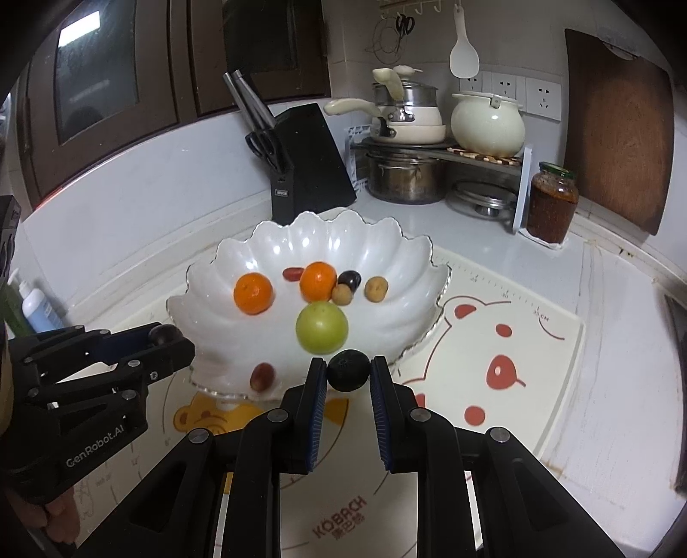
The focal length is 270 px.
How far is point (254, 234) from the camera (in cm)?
34.4
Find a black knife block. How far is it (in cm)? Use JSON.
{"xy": [313, 183], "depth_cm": 46.2}
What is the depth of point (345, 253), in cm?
34.8
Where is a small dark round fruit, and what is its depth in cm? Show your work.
Pixel: (349, 367)
Endpoints: (348, 349), (348, 392)
Size in the image = 392 - 349 = 43 px
Physical size ~ 2.0 cm
Depth = focal length * physical size / size in the image = 270 * 2.0 / 43 = 12.6 cm
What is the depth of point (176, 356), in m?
0.131
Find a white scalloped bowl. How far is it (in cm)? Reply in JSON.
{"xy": [232, 341], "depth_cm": 26.5}
